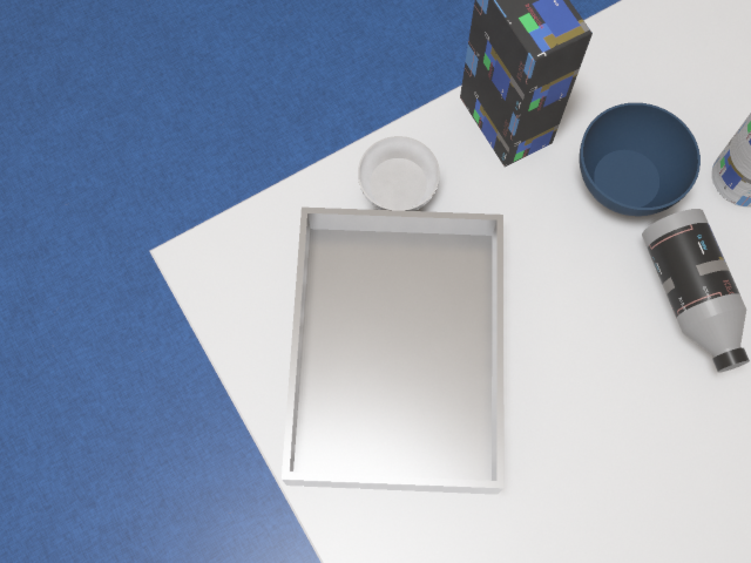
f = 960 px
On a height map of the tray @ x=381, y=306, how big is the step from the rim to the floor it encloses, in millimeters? 40 mm
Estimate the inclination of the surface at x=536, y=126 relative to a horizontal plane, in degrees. 90 degrees
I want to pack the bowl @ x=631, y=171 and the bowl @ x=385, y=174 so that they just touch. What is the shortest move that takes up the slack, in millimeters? 136 mm
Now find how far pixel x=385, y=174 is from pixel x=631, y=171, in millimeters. 251 mm
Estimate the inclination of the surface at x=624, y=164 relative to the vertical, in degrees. 90 degrees
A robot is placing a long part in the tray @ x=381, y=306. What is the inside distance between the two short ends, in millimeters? 247 mm
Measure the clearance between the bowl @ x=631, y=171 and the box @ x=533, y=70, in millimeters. 26 mm
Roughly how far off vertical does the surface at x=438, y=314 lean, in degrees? 90 degrees
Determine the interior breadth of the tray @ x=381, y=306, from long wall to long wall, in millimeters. 182 mm
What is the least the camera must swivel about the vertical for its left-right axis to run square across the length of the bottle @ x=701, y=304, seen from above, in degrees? 16 degrees
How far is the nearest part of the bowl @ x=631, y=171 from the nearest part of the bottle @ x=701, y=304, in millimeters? 9 mm
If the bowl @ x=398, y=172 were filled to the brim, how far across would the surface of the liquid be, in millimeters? 78 mm
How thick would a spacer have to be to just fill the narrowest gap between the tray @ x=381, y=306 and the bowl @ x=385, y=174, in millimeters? 5 mm
